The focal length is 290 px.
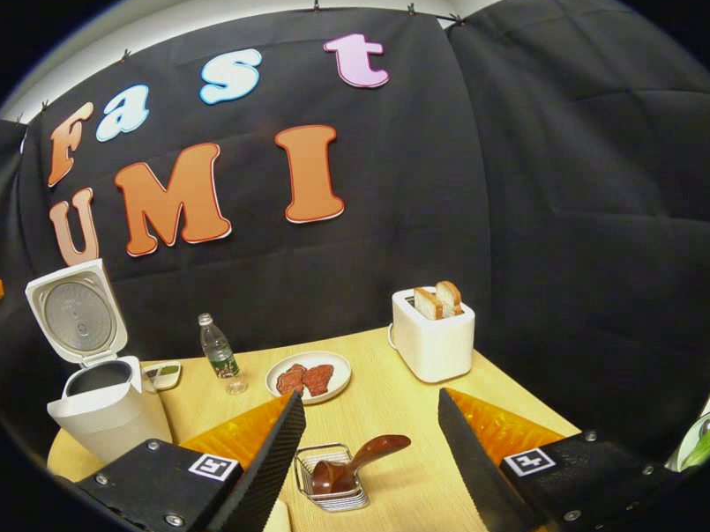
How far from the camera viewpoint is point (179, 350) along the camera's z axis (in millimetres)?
771

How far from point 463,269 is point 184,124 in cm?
100.9

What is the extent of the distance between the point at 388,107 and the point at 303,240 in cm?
52.1

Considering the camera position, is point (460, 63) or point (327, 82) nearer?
point (327, 82)

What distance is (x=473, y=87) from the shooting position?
0.74 meters

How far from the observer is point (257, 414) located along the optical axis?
0.11 meters

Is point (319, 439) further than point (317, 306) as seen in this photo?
No

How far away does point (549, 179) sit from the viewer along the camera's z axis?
1.988 ft

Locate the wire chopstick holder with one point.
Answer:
(350, 499)

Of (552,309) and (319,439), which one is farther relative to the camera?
(552,309)

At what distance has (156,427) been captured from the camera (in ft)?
1.05

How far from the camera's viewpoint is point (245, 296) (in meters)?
0.77

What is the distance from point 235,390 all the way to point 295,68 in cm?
100.8

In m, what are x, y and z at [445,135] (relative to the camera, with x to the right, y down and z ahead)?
(0.279, -0.465, 0.765)

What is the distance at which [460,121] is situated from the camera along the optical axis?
2.494 ft

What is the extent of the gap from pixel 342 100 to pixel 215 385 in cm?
94.8

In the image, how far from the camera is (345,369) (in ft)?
1.96

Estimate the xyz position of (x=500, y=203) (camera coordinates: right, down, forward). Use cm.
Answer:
(45.7, -22.5, 79.2)
